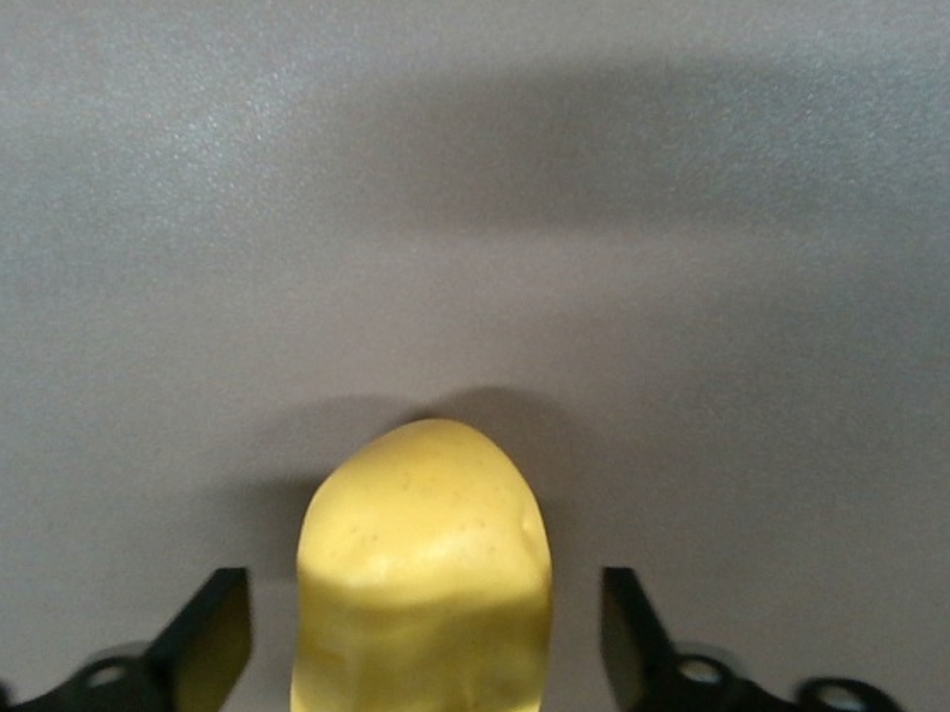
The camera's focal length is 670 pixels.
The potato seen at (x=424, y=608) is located 42 millimetres from the end effector's fingertips.
